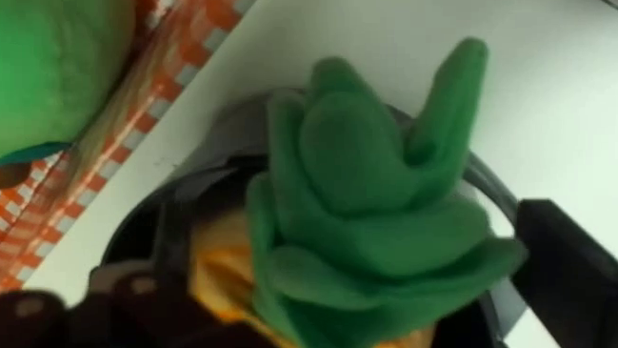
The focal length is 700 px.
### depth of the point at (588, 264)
13.9 centimeters

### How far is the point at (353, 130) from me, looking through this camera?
14.4 centimeters

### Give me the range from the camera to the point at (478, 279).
14.7 centimeters

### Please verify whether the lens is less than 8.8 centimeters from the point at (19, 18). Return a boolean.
false

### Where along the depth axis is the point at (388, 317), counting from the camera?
15.4 centimeters

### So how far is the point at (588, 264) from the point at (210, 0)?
9.1 centimeters

